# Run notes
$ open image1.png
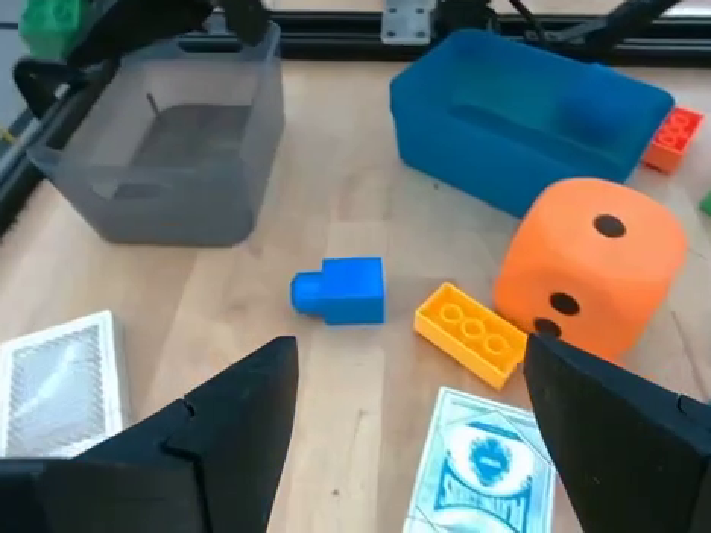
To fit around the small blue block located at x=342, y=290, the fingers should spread 0.059 m.
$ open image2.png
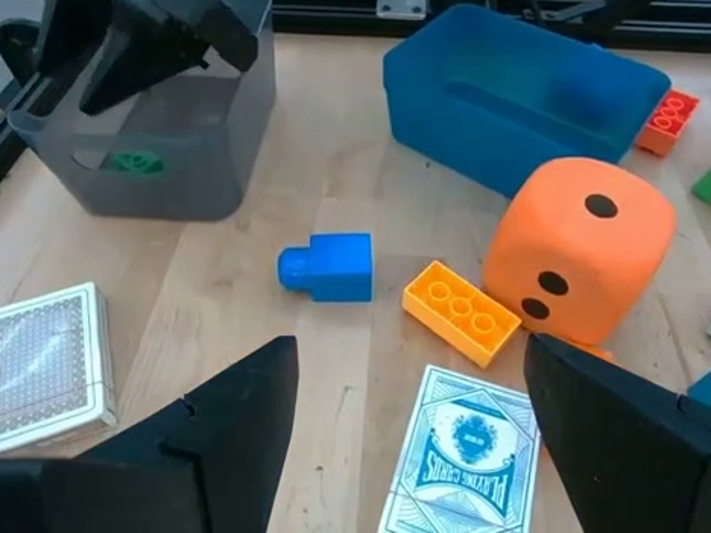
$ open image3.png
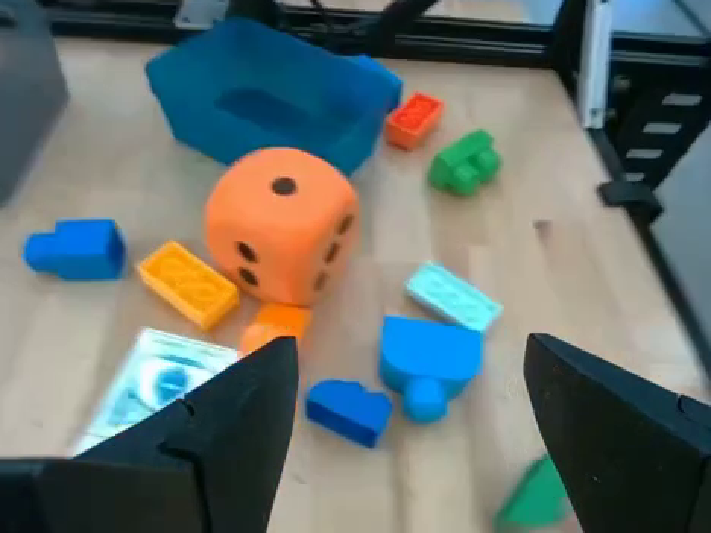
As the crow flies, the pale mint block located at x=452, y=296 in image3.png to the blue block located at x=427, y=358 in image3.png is 0.070 m.
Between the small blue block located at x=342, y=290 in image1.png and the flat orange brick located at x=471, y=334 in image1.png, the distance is 0.083 m.
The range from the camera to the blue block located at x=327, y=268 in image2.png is 0.298 m.
